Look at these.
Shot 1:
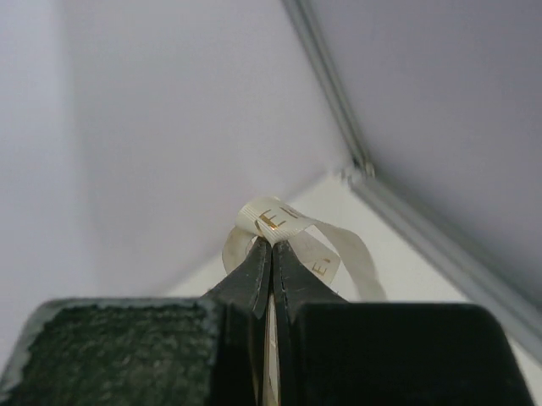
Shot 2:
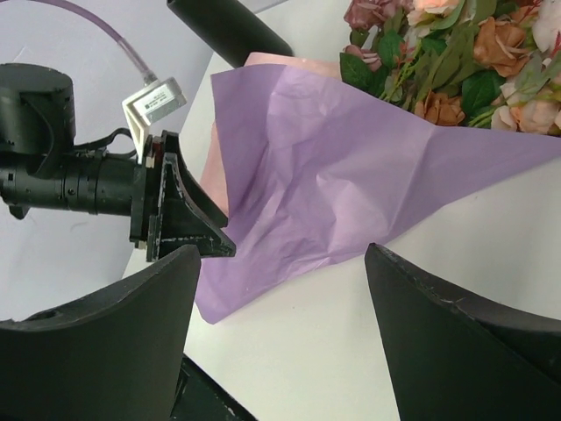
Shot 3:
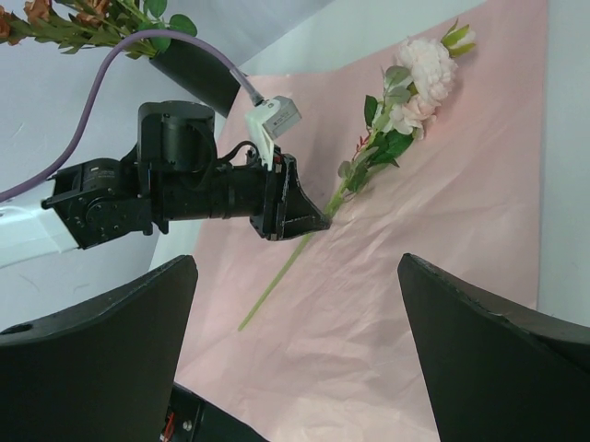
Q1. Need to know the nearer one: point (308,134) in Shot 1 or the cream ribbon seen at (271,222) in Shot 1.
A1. the cream ribbon seen at (271,222) in Shot 1

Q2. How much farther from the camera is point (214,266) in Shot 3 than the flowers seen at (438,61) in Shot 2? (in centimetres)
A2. 29.8 centimeters

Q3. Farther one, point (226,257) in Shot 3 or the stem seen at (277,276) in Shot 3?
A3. point (226,257) in Shot 3

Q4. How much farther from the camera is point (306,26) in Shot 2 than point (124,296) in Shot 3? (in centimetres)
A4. 53.8 centimeters

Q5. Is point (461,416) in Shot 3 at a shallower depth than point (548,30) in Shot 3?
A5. yes

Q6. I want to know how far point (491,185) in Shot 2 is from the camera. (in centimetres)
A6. about 33.1 centimeters

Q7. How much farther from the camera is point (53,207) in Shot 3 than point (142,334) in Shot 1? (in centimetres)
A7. 27.5 centimeters

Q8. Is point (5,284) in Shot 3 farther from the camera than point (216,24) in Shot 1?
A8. yes

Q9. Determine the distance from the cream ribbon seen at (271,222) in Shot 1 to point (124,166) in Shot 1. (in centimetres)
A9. about 55.4 centimeters

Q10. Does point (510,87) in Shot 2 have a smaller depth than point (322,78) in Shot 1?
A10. yes

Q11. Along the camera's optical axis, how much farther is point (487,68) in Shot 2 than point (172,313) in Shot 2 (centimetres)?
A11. about 20.3 centimeters

